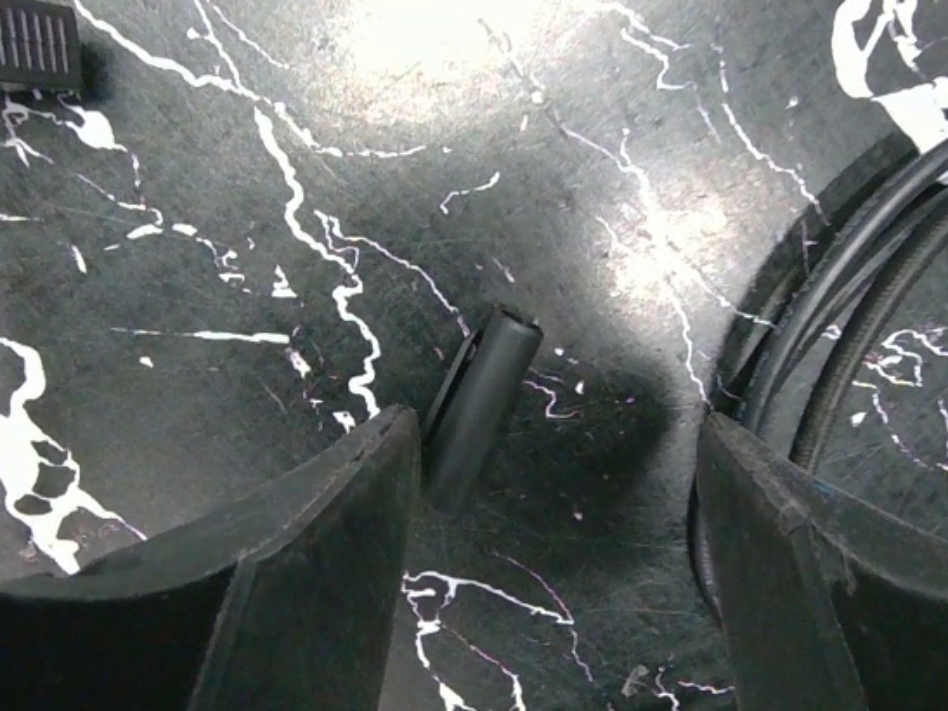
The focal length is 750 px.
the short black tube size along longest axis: 45 millimetres
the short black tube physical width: 15 millimetres
